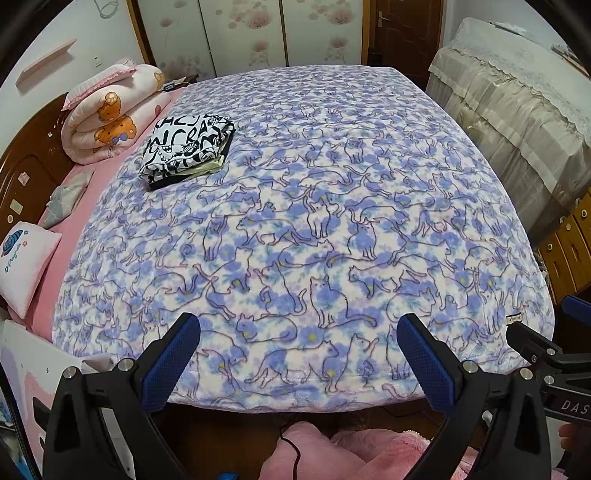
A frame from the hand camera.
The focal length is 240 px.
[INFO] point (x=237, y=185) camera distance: 24.6 in
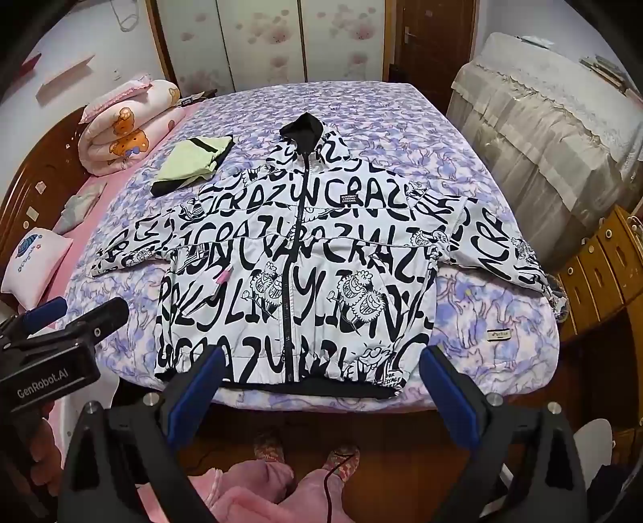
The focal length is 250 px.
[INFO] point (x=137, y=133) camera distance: 33.7 in
